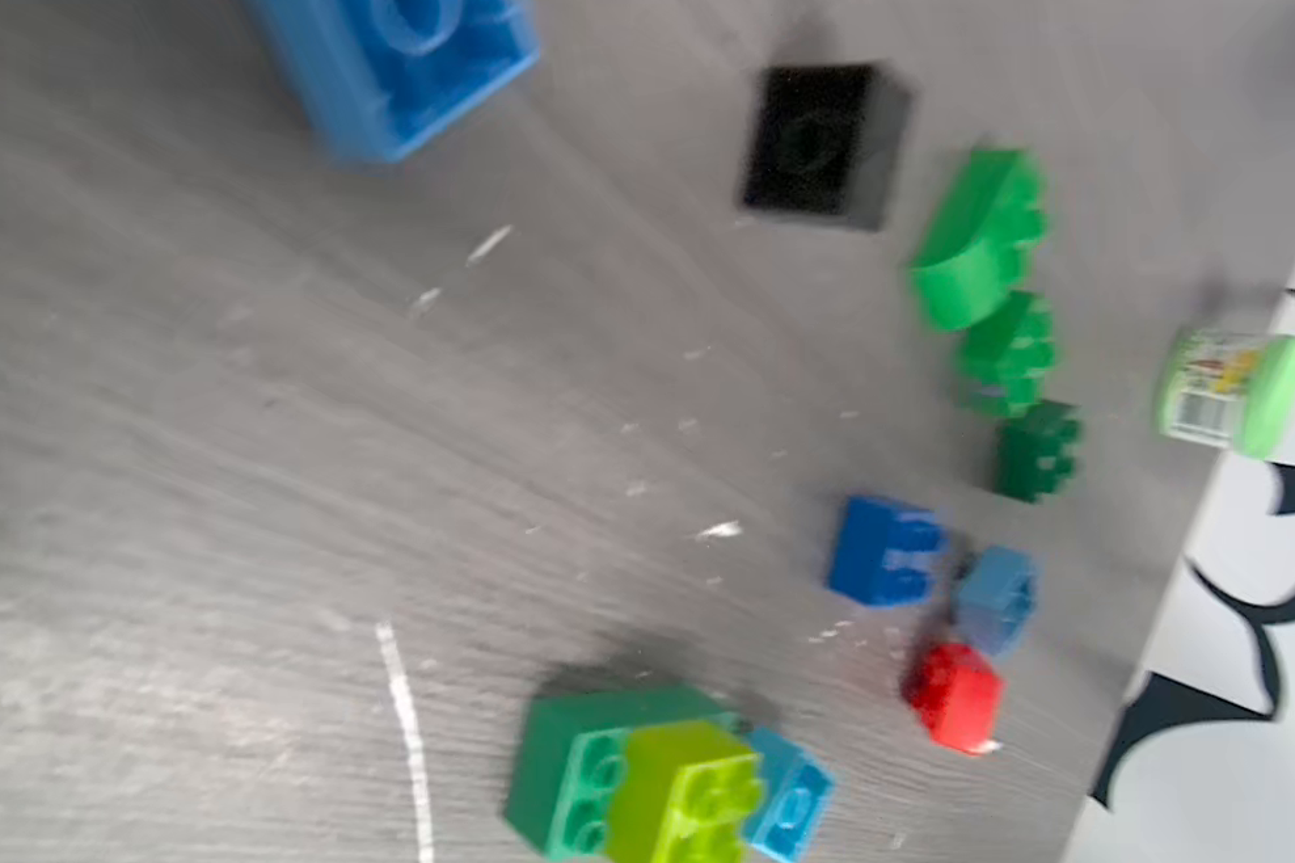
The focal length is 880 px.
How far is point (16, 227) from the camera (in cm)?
12.0
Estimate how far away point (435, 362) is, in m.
0.172
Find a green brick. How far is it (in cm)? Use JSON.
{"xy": [573, 760], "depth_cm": 20.5}
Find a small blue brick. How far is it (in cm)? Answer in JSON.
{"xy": [888, 547], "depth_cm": 28.6}
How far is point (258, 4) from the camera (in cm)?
13.0
